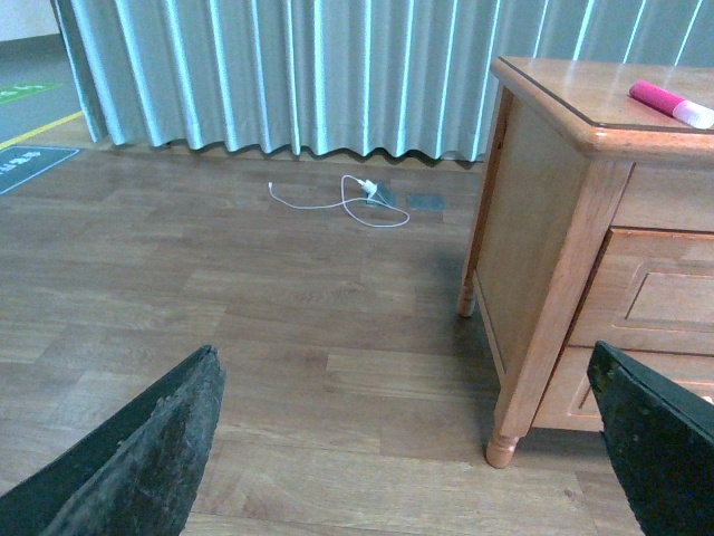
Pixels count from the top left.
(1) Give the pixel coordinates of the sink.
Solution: There isn't a sink in this view.
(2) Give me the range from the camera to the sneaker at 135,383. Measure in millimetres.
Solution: I can't see the sneaker here.
